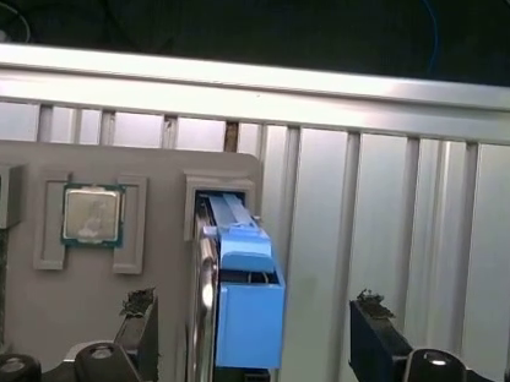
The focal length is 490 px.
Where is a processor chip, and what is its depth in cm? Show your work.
Position in the image: (91, 214)
Opposite edges: (63, 213), (123, 215)
Span in the image = √((123 − 63)² + (215 − 213)²) = 60 px
Actual span ≈ 3.6 cm
Depth = focal length × actual span ÷ span in the image = 490 × 3.6 ÷ 60 = 29.4 cm
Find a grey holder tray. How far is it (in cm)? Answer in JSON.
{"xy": [161, 169], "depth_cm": 30.2}
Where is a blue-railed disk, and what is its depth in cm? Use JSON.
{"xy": [234, 249], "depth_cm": 15.1}
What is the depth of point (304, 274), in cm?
31.2
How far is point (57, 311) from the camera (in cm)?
29.8
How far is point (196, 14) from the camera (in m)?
1.12
